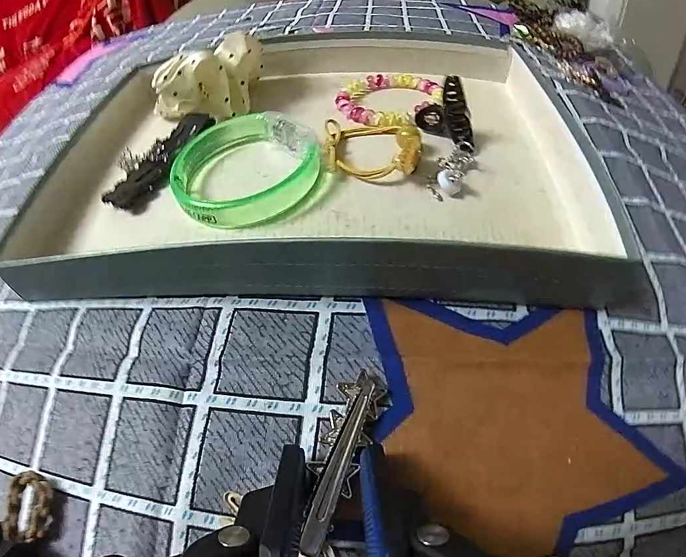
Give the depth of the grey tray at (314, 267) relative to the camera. 14.3cm.
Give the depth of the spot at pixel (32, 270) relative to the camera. 14.8cm.
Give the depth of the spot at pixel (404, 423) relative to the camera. 12.8cm.
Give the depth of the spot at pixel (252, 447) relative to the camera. 12.5cm.
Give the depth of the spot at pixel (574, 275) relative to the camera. 13.3cm.
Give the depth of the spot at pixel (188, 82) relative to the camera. 21.0cm.
